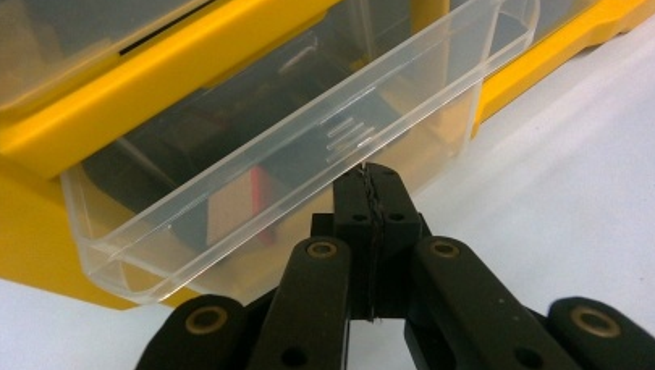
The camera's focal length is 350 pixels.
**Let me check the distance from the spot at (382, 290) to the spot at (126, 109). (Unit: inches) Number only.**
2.7

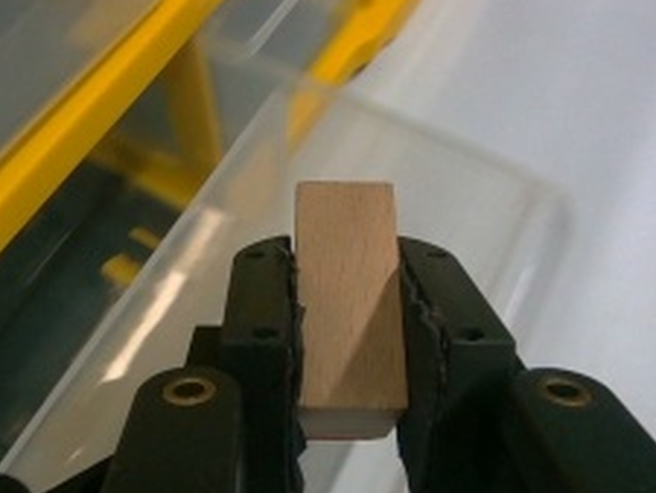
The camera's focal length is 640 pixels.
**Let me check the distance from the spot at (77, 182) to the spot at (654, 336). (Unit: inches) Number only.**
8.8

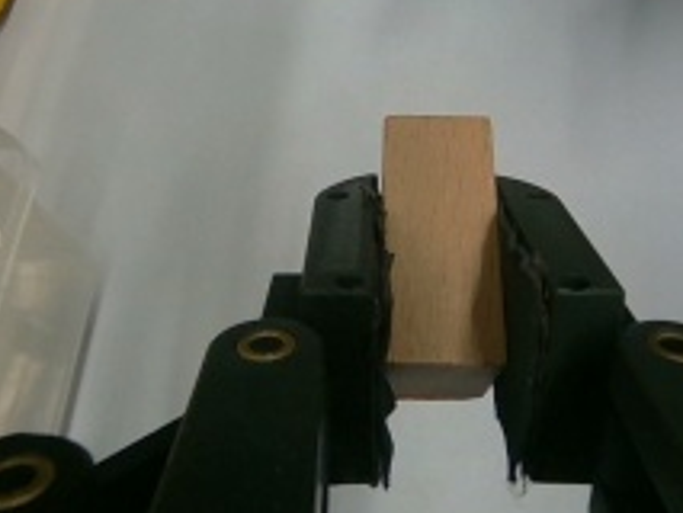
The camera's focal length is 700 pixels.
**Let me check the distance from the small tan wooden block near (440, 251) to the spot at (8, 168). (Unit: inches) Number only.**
4.3

